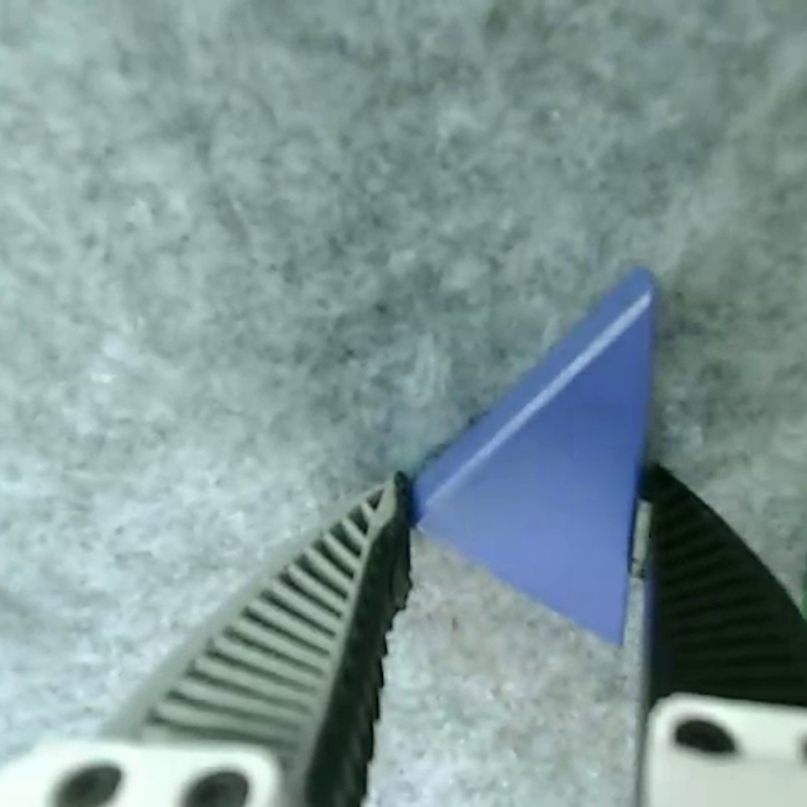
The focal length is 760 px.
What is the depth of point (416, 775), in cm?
15.4
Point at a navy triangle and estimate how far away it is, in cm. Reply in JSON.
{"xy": [550, 479], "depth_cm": 11.1}
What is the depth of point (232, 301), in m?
0.098
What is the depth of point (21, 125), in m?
0.085
